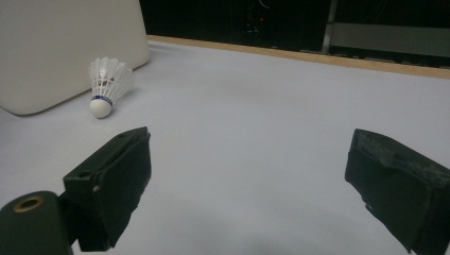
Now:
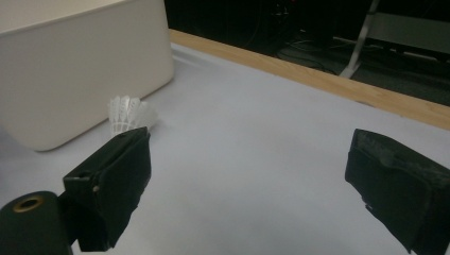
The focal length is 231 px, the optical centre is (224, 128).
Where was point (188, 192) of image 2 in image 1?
[165, 128]
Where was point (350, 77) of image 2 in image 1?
hidden
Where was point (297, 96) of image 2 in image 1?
[261, 62]
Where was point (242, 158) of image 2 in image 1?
[213, 103]
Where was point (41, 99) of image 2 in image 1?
[25, 59]
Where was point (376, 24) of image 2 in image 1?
[336, 33]
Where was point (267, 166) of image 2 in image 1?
[236, 105]
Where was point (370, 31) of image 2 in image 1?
[332, 39]
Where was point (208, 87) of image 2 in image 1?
[182, 64]
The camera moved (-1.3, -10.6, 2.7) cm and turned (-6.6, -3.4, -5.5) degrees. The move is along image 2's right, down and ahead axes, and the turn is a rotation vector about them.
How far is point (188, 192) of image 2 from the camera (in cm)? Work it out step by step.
Same point in image 1: (165, 128)
Lens distortion: small
Without the rotation = (165, 128) rotated by (6.6, 3.4, 5.5) degrees = (181, 96)
Shift in y = 96 - 192 = -96 px
Pixels from centre = 96 - 128 = -32 px
Depth = (focal length × move down - pixels from centre × move ahead) / shift = (231 × (-10.6) - (-32) × 2.7) / (-96) = (-2448.6 - (-86.4)) / (-96) = -2362.2 / (-96) = 24.6 cm
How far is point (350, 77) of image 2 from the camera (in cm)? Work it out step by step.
Same point in image 1: hidden, so can't triangulate
Estimated depth ≈ 159.2 cm
